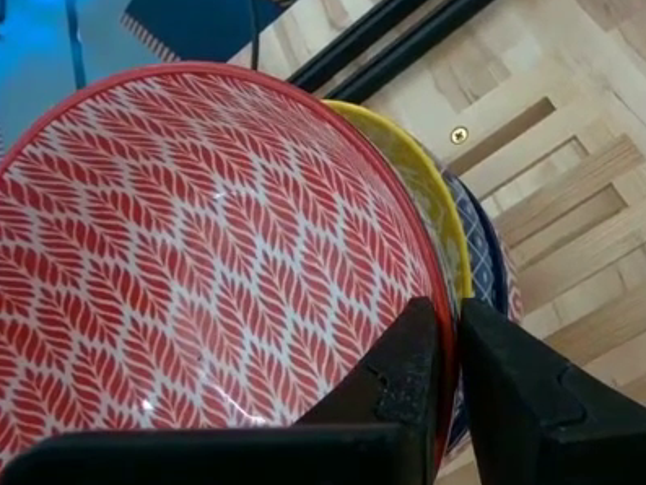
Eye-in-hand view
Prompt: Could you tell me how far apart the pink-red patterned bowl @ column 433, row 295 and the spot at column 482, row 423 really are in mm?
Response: approx. 27 millimeters

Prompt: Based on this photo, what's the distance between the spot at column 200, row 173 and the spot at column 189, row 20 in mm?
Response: approx. 2364 millimeters

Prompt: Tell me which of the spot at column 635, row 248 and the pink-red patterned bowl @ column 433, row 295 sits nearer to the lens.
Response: the pink-red patterned bowl @ column 433, row 295

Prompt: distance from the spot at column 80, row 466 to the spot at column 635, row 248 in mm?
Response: approx. 194 millimeters

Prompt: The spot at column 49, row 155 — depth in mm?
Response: approx. 149 millimeters

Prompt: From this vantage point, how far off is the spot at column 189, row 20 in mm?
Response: approx. 2270 millimeters

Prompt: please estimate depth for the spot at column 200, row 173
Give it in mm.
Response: approx. 149 millimeters

